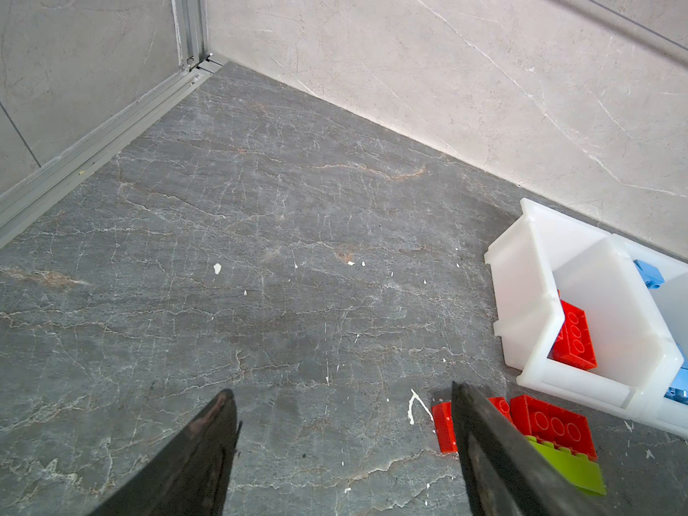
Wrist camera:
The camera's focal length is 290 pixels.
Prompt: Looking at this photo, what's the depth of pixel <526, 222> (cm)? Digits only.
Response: 31.0

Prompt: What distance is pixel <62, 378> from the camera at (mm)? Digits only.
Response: 198

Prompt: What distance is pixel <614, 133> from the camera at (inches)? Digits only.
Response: 17.0

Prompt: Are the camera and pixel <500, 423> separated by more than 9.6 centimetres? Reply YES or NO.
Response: NO.

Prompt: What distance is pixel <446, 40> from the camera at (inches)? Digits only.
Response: 15.6

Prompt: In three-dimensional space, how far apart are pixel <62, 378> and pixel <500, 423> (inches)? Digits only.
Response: 10.2

